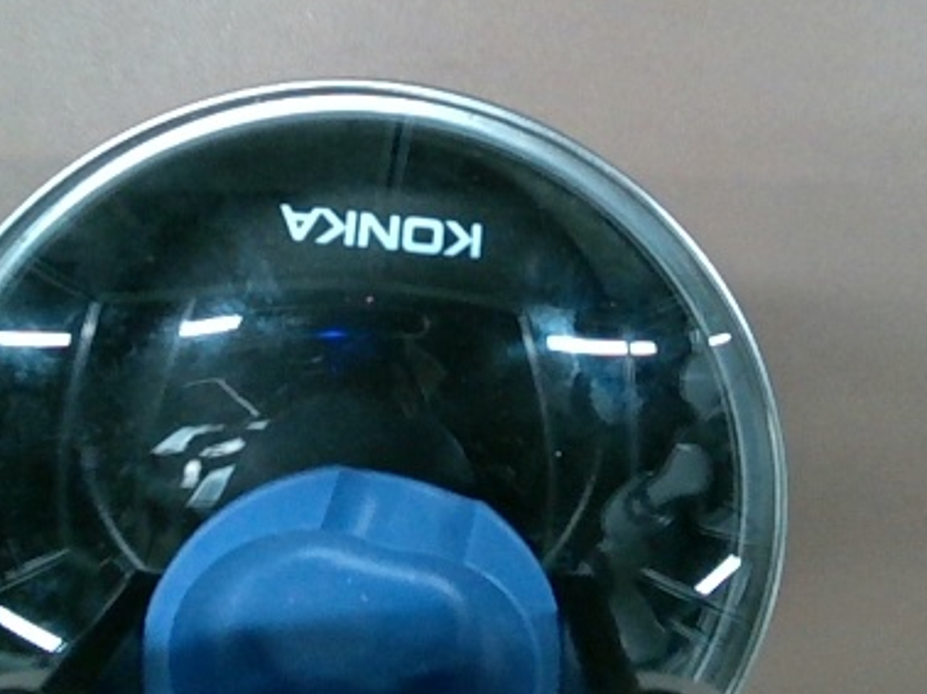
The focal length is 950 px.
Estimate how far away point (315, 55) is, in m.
0.26
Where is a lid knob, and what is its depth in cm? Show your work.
Position in the image: (356, 638)
Endpoints: (143, 649), (560, 649)
Size in the image = 560 - 143 = 417 px
Real size ≈ 6.0 cm
Depth = focal length × real size / size in the image = 950 × 6.0 / 417 = 13.7 cm
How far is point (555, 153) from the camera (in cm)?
17.7
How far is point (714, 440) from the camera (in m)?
0.19
